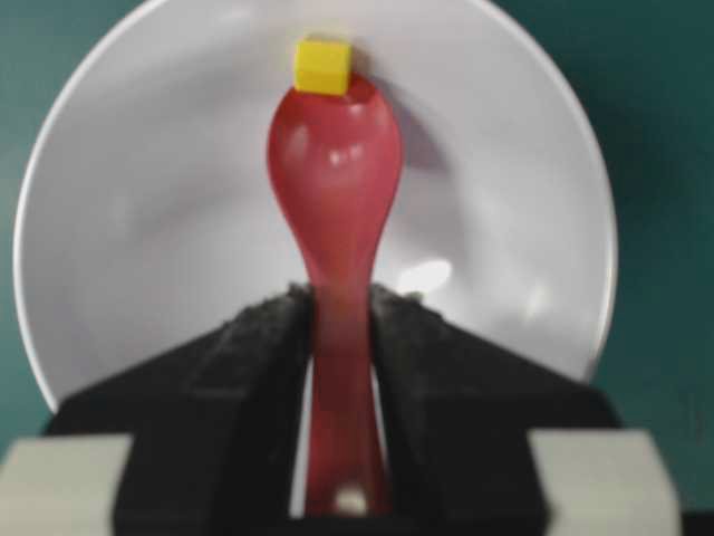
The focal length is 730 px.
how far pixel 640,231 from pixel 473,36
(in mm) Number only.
95

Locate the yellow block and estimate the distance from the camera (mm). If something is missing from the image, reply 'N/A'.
321,66, 189 millimetres

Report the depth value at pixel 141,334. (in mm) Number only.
213

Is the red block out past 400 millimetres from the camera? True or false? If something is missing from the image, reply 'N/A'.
N/A

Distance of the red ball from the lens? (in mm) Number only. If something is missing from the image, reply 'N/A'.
N/A

